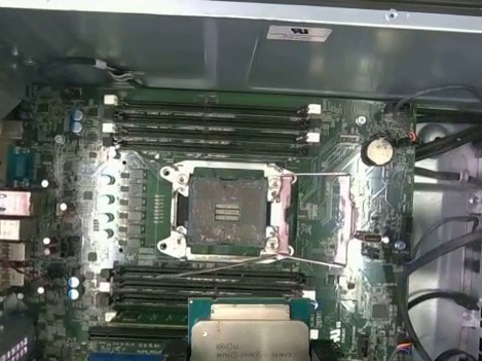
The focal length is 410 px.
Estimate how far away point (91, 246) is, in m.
0.311
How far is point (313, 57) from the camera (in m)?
0.233
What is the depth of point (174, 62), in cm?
25.8
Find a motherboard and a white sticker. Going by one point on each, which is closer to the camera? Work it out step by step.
Motherboard: pixel (145, 200), depth ≈ 31.1 cm
White sticker: pixel (300, 34), depth ≈ 20.2 cm
Compare the depths: 20.2 < 31.1
Closer to the camera: white sticker
